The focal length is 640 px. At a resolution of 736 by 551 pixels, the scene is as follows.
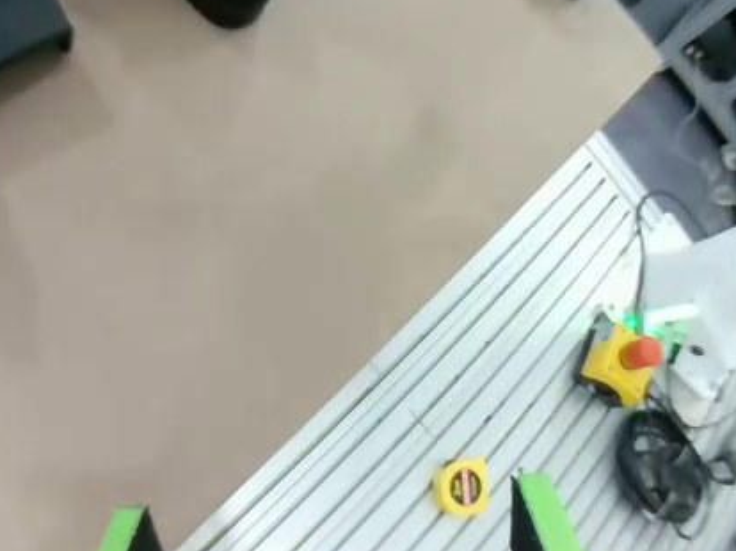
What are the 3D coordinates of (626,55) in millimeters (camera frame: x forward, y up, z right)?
(796, 300, 351)

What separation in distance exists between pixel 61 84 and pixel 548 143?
491mm

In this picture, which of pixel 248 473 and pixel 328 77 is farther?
pixel 328 77

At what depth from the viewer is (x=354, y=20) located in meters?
0.623

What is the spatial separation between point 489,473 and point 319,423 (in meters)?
0.208

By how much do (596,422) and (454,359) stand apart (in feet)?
0.719

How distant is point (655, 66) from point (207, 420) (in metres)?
0.755

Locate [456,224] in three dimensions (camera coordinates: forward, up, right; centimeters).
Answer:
(59.5, 4.7, 8.2)

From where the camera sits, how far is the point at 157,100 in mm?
514

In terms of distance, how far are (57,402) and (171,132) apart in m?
0.237

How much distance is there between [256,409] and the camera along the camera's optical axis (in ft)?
1.548

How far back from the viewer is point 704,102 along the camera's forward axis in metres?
2.300

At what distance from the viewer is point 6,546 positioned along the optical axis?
36.9cm

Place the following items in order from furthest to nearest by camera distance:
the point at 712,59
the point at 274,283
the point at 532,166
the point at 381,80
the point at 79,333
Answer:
the point at 712,59 > the point at 532,166 > the point at 381,80 > the point at 274,283 > the point at 79,333

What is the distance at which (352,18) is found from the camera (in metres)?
0.624

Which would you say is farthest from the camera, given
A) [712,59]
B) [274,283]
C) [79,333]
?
[712,59]

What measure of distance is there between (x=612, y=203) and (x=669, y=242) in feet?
0.359

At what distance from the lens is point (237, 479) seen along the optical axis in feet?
1.476

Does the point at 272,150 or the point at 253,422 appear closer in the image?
the point at 253,422

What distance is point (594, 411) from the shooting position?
77.0 cm

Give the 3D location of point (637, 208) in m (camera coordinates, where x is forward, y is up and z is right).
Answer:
(0.906, 0.103, 0.402)

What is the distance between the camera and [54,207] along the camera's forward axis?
0.454 metres
